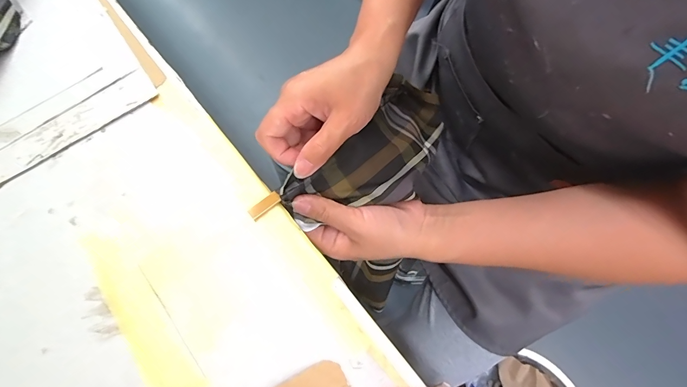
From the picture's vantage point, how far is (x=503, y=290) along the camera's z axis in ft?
1.357

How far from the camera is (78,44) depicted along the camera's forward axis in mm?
343

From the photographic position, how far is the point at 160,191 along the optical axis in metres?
0.280

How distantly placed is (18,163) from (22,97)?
2.77 inches

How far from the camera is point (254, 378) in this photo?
21.9cm

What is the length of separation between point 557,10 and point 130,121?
0.329 m

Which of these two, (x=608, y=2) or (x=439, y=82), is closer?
(x=608, y=2)

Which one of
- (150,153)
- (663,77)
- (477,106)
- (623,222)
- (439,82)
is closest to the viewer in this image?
(663,77)

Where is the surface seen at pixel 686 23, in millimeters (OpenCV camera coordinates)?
(146, -73, 148)

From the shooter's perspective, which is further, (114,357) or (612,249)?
(612,249)

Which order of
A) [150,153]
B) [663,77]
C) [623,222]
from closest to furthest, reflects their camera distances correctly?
[663,77] → [623,222] → [150,153]

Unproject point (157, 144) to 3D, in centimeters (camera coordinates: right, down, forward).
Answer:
(-16.0, -4.2, 29.9)

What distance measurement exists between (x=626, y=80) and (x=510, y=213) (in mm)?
137

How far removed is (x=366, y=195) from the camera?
28.6cm

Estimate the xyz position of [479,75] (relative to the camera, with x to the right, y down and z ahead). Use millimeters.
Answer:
(142, -124, 362)

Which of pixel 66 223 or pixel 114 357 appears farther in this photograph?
pixel 66 223

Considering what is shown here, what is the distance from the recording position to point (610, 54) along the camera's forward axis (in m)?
0.180

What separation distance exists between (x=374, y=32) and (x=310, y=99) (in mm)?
76

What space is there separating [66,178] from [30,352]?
13.1 cm

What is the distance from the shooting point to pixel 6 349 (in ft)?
0.767

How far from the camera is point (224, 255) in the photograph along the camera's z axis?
0.833ft

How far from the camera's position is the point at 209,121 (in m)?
0.317

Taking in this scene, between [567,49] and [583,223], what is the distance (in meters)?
0.138
